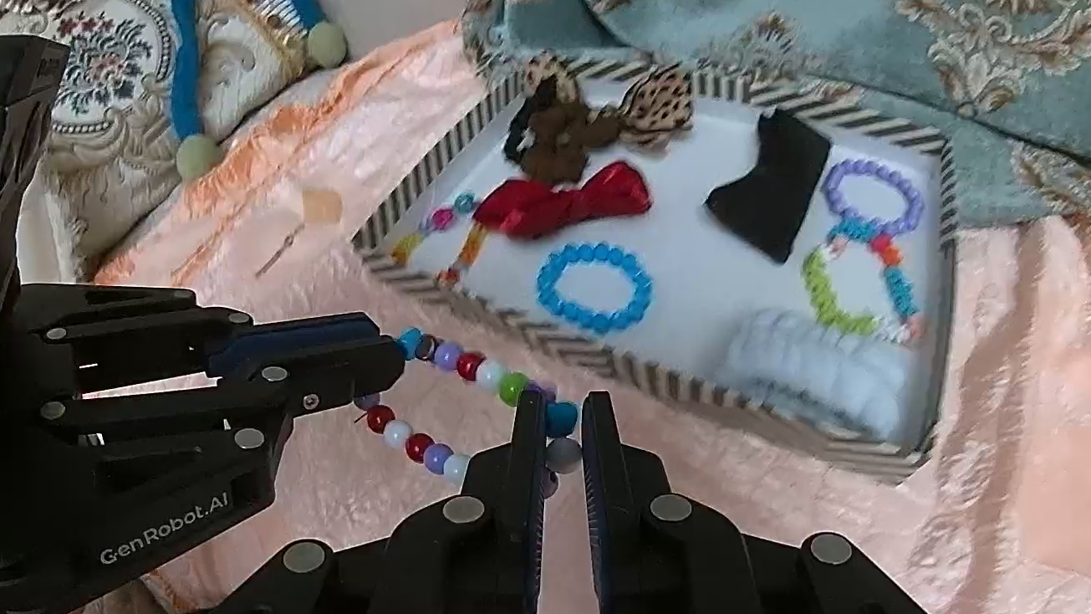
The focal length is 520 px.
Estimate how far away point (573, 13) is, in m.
0.427
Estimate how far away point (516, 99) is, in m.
0.396
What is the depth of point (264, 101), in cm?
65.1
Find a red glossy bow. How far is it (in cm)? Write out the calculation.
Location: (522, 207)
Edge pixels: (473, 217), (647, 187)
Size in pixels = √((647 − 473)² + (217 − 187)²) = 177 px
Real size ≈ 10.9 cm
Distance = focal length × real size / size in pixels = 520 × 10.9 / 177 = 32.0 cm
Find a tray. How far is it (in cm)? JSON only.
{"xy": [712, 278], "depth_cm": 27.1}
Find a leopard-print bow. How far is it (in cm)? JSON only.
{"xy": [652, 112], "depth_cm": 34.8}
